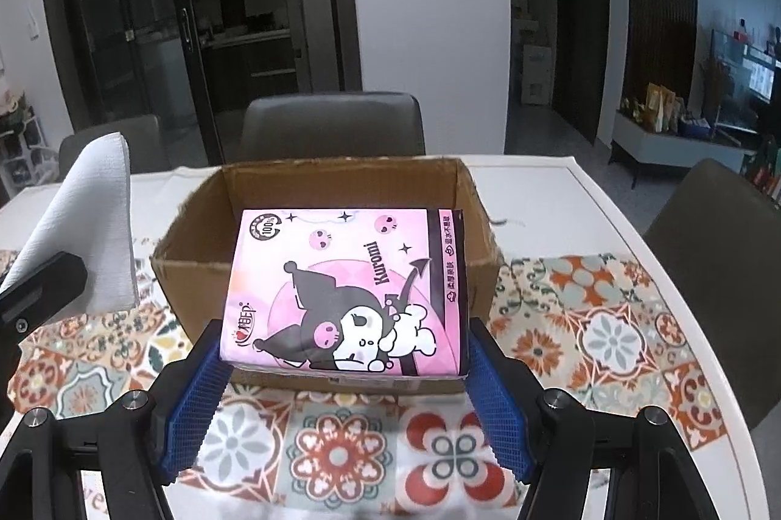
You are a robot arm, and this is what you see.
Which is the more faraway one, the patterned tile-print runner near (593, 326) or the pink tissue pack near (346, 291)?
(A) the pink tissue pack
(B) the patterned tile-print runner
B
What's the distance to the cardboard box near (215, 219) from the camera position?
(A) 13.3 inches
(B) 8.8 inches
A
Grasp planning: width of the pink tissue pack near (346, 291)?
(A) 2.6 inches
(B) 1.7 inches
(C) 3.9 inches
A
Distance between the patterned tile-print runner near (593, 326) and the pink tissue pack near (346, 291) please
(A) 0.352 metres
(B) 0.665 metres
A
